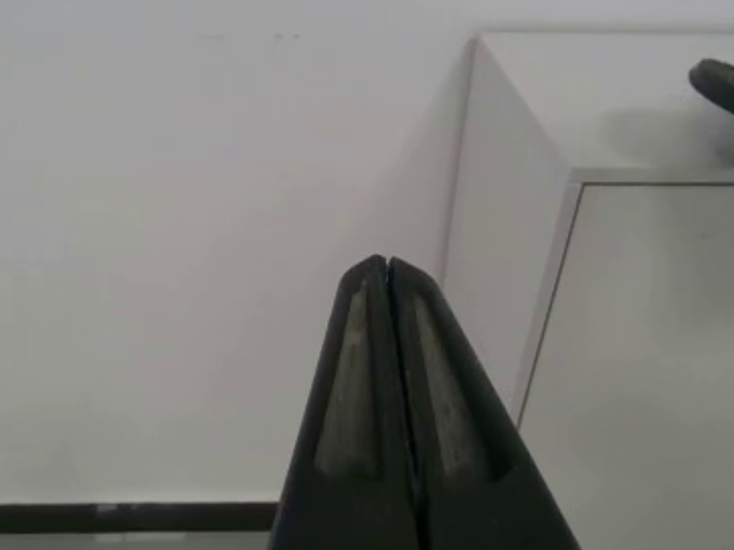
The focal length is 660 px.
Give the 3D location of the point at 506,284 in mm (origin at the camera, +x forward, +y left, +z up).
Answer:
(474, -98, -7)

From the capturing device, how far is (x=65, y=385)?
74.4cm

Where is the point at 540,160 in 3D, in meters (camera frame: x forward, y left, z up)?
(0.406, -0.104, 0.068)

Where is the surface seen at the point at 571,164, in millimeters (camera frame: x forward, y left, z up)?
(364, -109, 59)

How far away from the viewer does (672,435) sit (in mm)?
499

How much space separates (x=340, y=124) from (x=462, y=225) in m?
0.142

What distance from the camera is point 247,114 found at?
0.576m

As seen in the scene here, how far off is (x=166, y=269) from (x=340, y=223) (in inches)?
7.18

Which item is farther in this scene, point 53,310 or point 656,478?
point 53,310

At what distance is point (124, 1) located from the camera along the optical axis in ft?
1.677

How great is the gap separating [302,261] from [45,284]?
26.3 cm

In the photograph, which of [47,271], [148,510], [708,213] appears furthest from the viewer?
[148,510]

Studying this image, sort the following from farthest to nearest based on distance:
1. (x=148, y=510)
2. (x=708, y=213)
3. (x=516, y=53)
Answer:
(x=148, y=510) → (x=516, y=53) → (x=708, y=213)

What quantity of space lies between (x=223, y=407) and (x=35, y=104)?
0.402 metres

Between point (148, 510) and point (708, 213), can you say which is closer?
point (708, 213)

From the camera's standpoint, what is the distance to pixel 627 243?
392mm

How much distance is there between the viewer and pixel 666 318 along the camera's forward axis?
0.428 metres

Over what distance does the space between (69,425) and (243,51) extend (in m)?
0.512

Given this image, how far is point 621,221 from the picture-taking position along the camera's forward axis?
382 millimetres

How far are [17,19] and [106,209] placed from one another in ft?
0.574

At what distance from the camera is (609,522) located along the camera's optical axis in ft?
1.845

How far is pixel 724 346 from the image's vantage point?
44.7 centimetres
